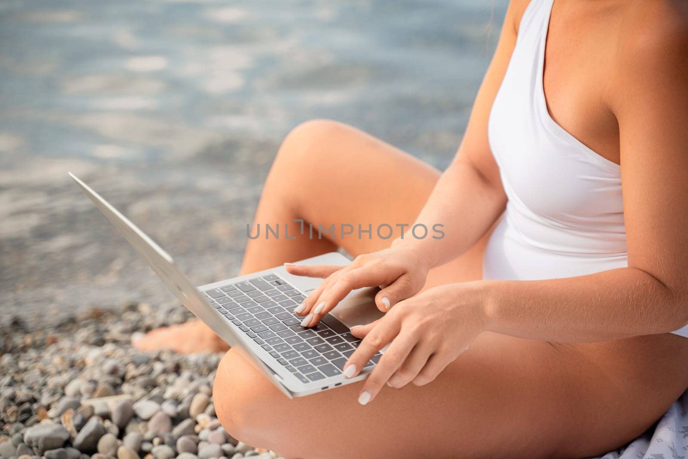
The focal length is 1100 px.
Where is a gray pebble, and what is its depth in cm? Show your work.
Pixel: (46, 436)
Edge pixels: (7, 456), (69, 435)
Size in the image = sqrt((69 - 7)**2 + (456 - 435)**2) = 65 px
Physical size ~ 7.3 cm
Distance = focal length * physical size / size in the image = 1100 * 7.3 / 65 = 123.5 cm
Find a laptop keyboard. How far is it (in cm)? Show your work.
Pixel: (285, 328)
Edge pixels: (211, 289), (370, 366)
Size in the image = sqrt((370 - 211)**2 + (366 - 289)**2) = 177 px
Physical size ~ 17.0 cm
Distance = focal length * physical size / size in the image = 1100 * 17.0 / 177 = 105.6 cm
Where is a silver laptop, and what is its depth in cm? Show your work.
Pixel: (265, 316)
Edge pixels: (69, 173), (372, 368)
Size in the image = sqrt((372 - 69)**2 + (368 - 173)**2) = 360 px
Physical size ~ 34.2 cm
Distance = focal length * physical size / size in the image = 1100 * 34.2 / 360 = 104.5 cm
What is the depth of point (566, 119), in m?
1.093
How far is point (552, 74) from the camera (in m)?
1.133
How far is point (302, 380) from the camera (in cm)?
97.3
